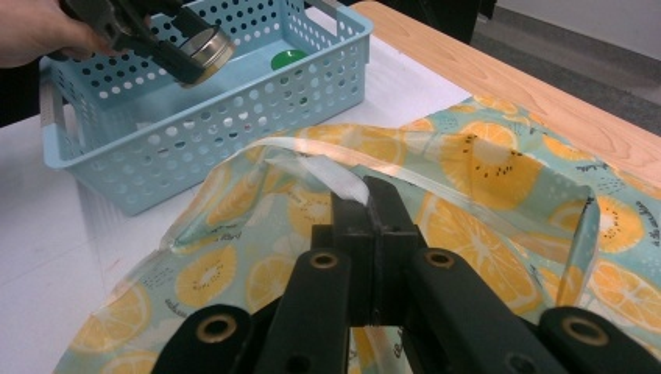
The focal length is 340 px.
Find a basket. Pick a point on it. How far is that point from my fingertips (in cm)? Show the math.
Where the fingertips would meet: at (356, 206), depth ≈ 11.2 cm
Basket: at (151, 131), depth ≈ 26.0 cm
Forward = object depth − fingertip depth = 26.0 − 11.2 = 14.8 cm
Right of the fingertips ≈ -14.6 cm
Down from the fingertips ≈ -4.9 cm
Straight-line distance = √(forward² + right² + down²) = √(14.8² + (-14.6)² + (-4.9)²) = 21.4 cm
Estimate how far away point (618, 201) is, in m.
0.249
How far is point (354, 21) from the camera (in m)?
0.328
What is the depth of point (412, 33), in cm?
49.7
